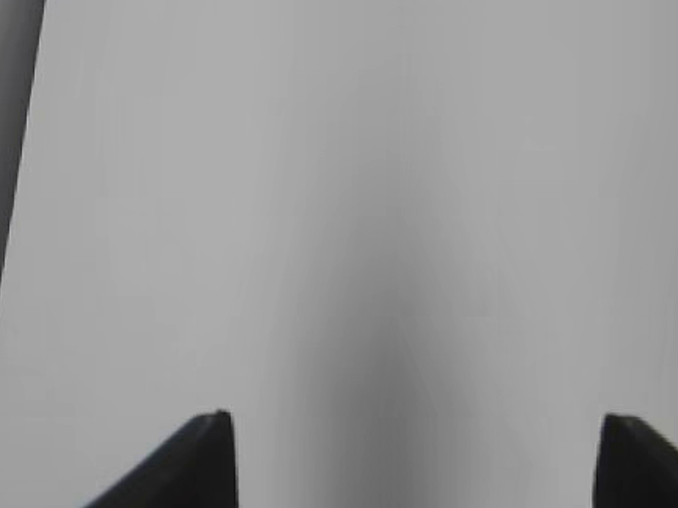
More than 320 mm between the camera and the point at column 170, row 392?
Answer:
yes
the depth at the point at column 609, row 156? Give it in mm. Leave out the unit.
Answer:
394
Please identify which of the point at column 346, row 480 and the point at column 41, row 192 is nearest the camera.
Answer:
point at column 346, row 480
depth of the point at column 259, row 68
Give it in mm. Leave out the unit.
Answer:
456
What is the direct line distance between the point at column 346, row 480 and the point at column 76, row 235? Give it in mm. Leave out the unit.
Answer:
206
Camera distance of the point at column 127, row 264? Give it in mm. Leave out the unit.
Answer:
435
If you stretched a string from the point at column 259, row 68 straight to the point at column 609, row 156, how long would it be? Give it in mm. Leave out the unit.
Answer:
205
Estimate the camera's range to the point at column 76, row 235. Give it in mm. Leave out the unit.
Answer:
448
